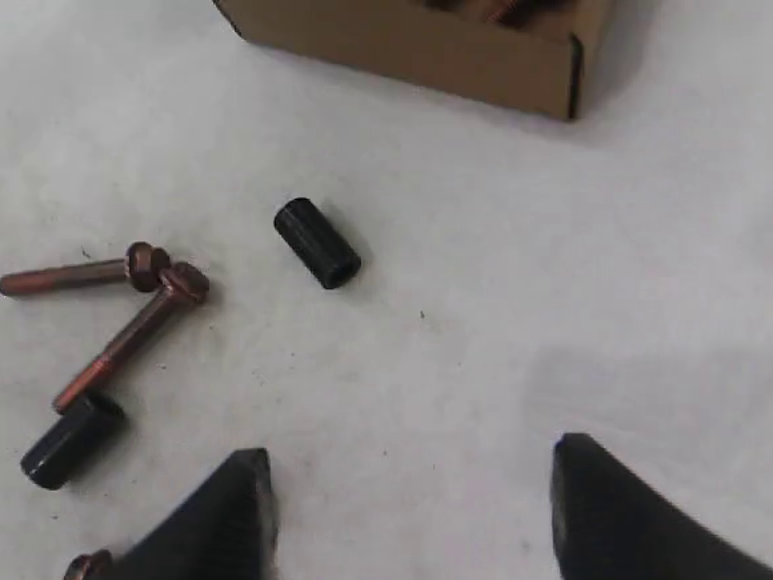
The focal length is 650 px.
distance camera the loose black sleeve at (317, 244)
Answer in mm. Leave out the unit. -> 244
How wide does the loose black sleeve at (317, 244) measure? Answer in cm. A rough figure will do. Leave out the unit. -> 2
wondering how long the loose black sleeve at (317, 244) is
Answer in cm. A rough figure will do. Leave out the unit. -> 4
